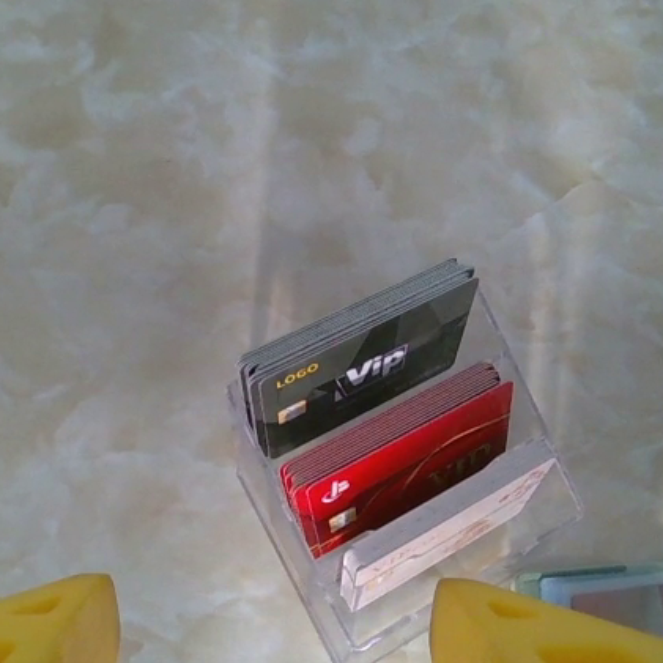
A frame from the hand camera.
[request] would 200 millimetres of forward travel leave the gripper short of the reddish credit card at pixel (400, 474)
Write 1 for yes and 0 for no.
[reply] 0
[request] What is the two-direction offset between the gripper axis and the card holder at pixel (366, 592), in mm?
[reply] It's 35 millimetres right and 102 millimetres down in the gripper's frame.
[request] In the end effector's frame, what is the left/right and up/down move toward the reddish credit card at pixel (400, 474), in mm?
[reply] Go 45 millimetres right and 55 millimetres down.
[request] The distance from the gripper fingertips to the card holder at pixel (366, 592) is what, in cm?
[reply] Around 15 centimetres, I'd say.
